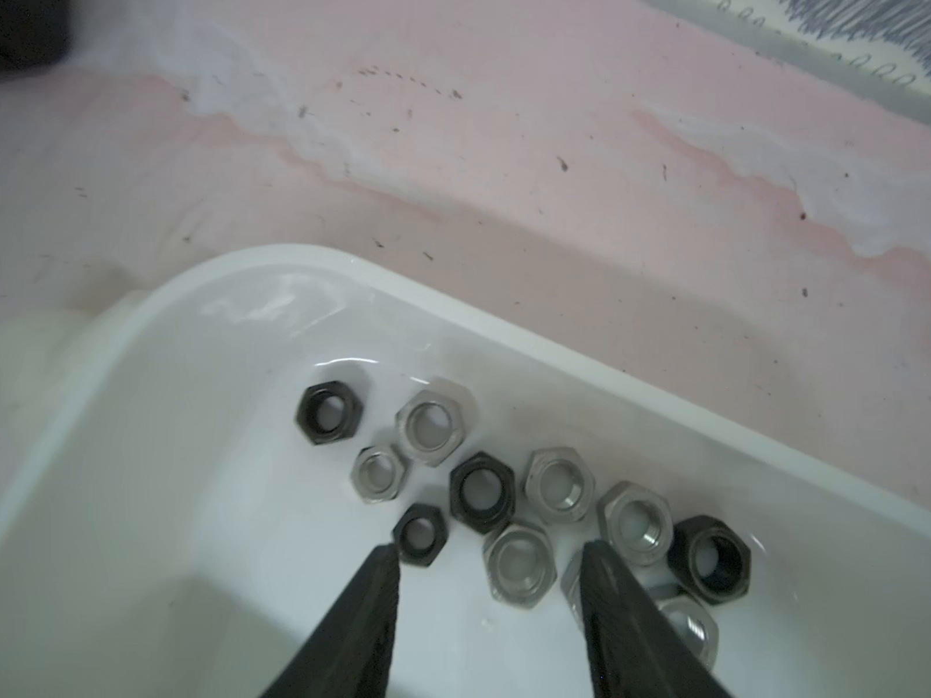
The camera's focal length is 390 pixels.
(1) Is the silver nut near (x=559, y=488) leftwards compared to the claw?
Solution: No.
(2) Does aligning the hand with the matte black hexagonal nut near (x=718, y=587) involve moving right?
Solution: Yes.
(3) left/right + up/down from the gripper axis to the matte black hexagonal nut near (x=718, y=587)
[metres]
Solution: 0.081m to the right and 0.044m down.
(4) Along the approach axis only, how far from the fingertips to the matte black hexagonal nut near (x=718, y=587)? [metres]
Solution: Roughly 0.025m.
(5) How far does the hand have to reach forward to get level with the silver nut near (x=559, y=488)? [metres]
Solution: Roughly 0.050m.
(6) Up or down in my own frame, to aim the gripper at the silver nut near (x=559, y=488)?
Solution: Down.
